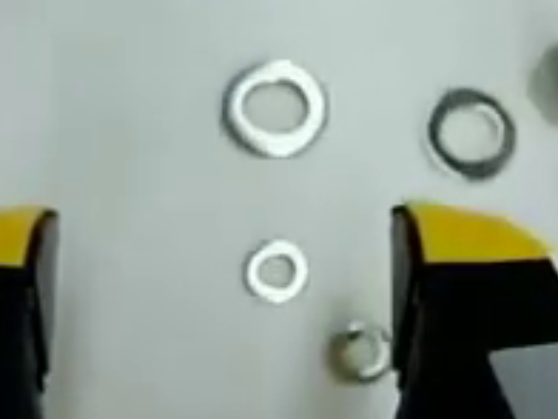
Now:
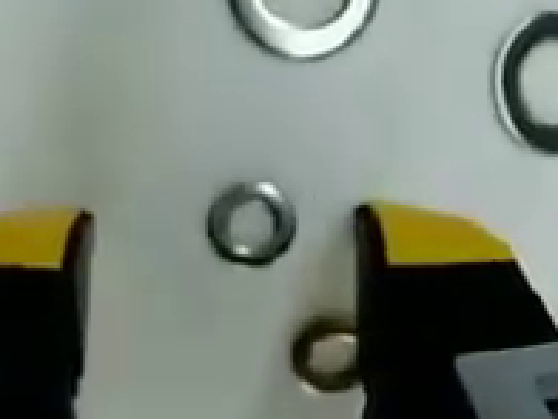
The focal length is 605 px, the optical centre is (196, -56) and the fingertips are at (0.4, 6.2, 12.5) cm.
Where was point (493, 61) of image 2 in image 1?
[420, 129]
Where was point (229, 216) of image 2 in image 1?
[255, 269]
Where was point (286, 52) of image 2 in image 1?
[273, 154]
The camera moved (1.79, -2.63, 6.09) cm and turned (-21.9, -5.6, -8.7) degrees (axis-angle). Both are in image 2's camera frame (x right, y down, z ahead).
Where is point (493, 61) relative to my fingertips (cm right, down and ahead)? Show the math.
In image 1: (420, 129)
Lens distortion: too large to triangulate
Estimated depth ≈ 13.1 cm
Right of the camera ≈ 7.2 cm
Down from the camera ≈ 2.8 cm
From the fingertips = (right, down, depth) − fingertips = (7.2, 2.8, 13.1) − (0.4, 6.2, 12.5) = (6.8, -3.4, 0.6) cm
Between the fingers? no
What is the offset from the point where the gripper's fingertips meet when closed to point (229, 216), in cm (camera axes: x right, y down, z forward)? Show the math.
In image 1: (255, 269)
Lens distortion: too large to triangulate
Estimated depth ≈ 12.3 cm
Right of the camera ≈ 0.7 cm
Down from the camera ≈ 6.0 cm
From the fingertips = (right, down, depth) − fingertips = (0.7, 6.0, 12.3) − (0.4, 6.2, 12.5) = (0.3, -0.2, -0.2) cm
Between the fingers? yes
